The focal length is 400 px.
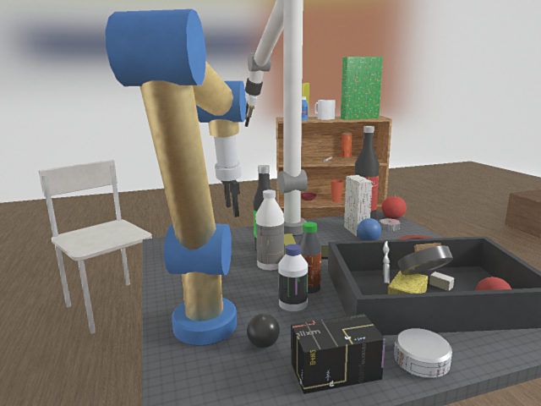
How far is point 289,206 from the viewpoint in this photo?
1.17m

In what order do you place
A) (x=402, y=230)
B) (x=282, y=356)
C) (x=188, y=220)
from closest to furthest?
(x=188, y=220)
(x=282, y=356)
(x=402, y=230)

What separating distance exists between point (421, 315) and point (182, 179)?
0.47 metres

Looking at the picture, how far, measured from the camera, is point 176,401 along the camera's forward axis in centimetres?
57.0

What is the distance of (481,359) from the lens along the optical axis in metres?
0.65

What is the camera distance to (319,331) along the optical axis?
0.60m

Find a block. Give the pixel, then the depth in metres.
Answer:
(441,281), 0.854 metres

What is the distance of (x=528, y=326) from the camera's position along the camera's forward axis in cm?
71.9

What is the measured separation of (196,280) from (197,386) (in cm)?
16.6

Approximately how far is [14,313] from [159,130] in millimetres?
2413

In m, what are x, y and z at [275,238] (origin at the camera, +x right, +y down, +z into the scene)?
(0.011, 0.083, 0.943)

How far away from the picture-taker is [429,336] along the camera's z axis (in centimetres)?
64.8

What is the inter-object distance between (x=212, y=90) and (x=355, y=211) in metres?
0.63

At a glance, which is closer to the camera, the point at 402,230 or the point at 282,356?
the point at 282,356

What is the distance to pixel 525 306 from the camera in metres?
0.71

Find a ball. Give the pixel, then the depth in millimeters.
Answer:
[368, 229], 1087 millimeters

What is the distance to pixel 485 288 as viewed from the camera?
2.481ft

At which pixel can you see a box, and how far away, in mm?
(336, 353), 570 mm

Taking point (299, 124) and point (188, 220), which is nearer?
point (188, 220)

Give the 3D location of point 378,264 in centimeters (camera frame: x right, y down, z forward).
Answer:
(25.6, 14.6, 94.2)

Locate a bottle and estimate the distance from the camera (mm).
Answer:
(292, 280), 769 mm
